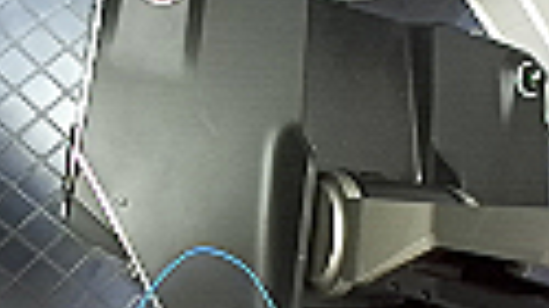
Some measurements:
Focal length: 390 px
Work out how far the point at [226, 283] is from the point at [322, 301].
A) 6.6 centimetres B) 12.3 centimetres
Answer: B)
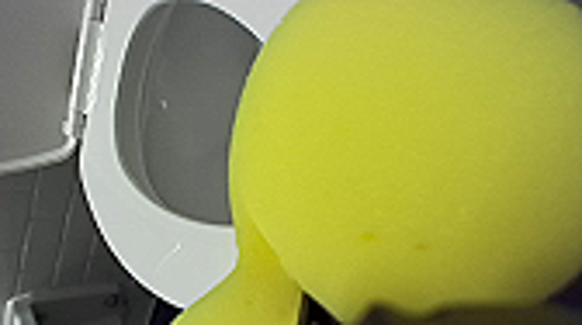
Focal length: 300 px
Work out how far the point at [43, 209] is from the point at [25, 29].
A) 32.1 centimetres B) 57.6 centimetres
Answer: B)
